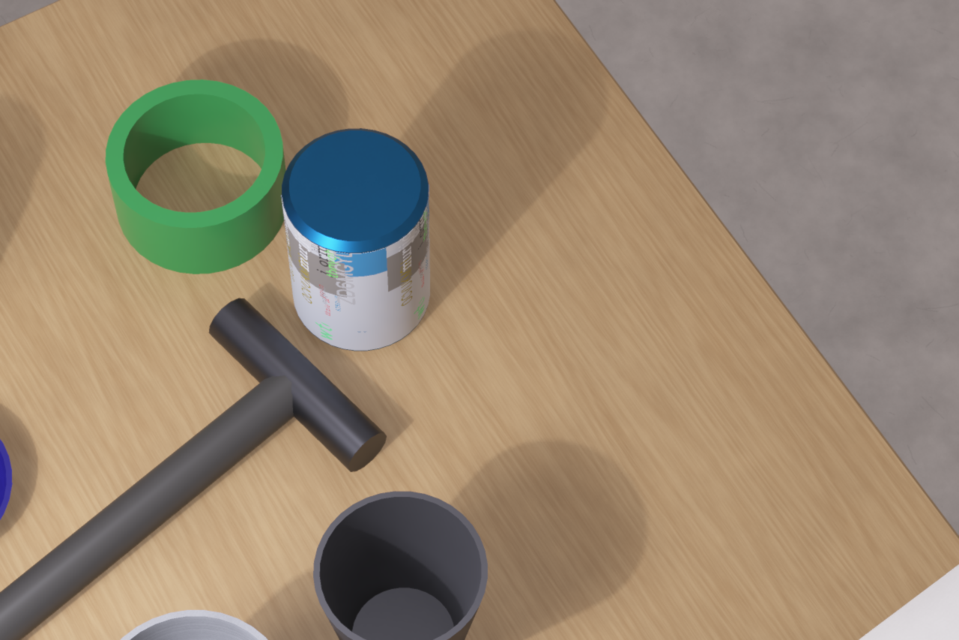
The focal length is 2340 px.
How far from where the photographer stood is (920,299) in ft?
7.022

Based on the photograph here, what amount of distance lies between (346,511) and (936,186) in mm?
1219

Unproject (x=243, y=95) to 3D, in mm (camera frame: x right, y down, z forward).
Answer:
(-128, -122, 1270)

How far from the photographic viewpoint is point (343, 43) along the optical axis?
1.347 m

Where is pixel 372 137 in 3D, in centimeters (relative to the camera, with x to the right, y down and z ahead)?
(-5.4, -9.2, 118.3)

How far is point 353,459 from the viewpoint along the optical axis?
3.922 feet

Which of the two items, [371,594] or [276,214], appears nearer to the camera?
[371,594]

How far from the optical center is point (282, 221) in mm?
1284

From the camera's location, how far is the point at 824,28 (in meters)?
2.289

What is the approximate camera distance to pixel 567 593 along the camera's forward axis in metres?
1.181

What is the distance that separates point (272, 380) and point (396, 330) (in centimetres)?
7.3

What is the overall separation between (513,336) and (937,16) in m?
1.172

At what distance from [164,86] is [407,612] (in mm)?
322

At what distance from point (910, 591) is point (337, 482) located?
0.298m

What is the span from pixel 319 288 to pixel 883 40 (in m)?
1.215

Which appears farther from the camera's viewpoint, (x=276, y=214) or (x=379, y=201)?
(x=276, y=214)

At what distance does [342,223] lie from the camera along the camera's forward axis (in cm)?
115.8

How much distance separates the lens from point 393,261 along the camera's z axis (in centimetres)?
117.3

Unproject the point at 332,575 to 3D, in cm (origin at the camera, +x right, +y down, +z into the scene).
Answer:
(-7.0, 12.2, 111.8)

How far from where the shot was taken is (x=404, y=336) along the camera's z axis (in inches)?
49.11
